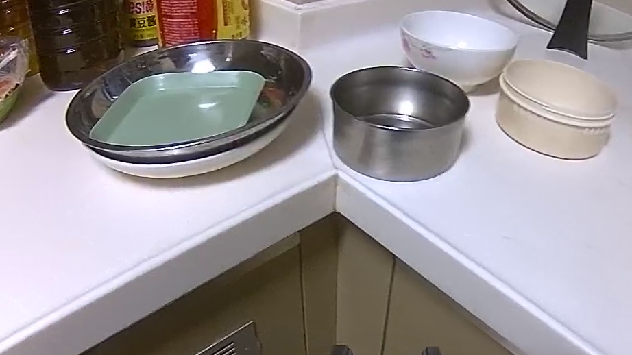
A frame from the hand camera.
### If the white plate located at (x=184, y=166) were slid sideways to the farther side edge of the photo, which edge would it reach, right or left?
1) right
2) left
1

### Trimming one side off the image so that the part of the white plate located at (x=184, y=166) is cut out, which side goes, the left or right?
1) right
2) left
2

